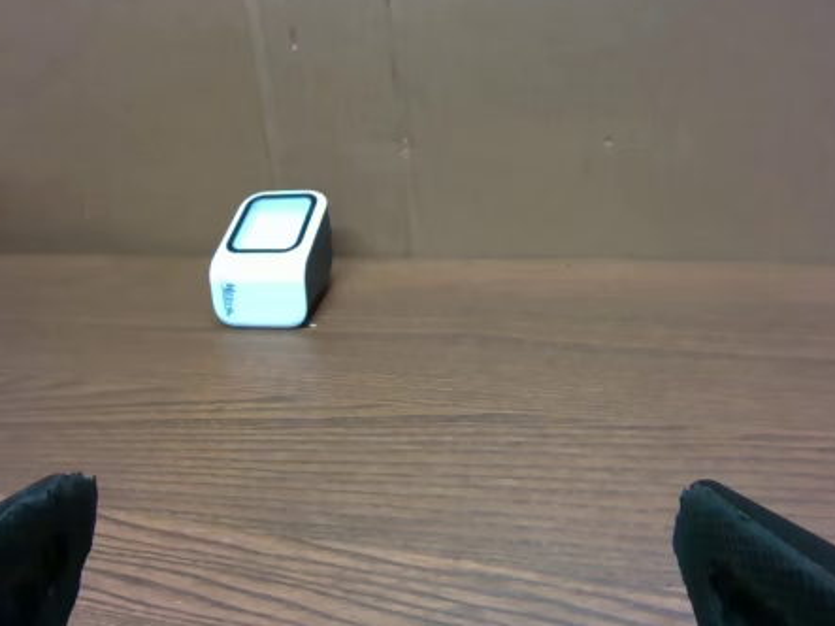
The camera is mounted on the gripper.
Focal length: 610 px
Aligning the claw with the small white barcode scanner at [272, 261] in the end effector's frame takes 10.0 cm to the left and 12.8 cm down.
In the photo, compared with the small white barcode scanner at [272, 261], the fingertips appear lower.
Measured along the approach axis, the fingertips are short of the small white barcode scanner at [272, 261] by 41.0 cm.
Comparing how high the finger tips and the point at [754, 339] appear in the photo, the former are lower.
